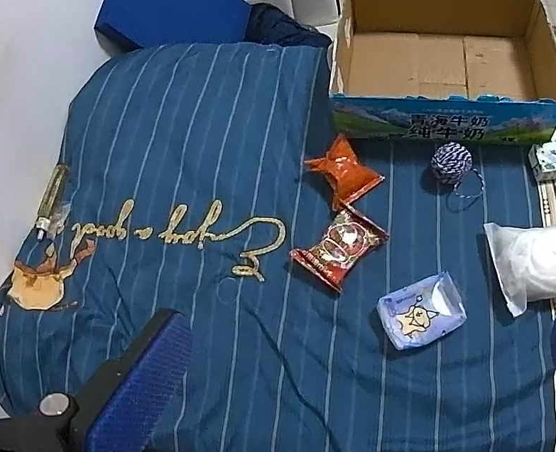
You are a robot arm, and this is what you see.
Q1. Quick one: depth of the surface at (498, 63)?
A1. Around 64.3 cm.

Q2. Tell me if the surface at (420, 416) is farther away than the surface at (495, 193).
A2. No.

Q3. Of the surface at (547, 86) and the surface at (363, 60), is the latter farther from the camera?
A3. Yes.

